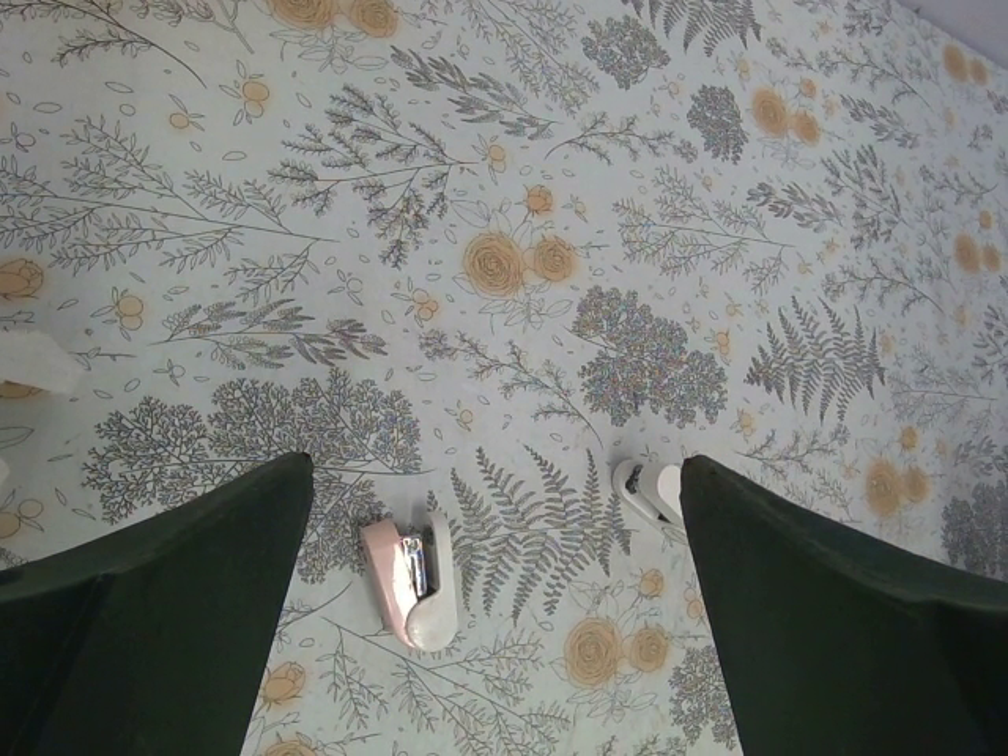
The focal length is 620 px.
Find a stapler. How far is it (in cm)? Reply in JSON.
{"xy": [411, 570], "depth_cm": 29.8}
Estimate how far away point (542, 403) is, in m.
0.368
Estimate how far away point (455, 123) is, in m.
0.367
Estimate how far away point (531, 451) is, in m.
0.362
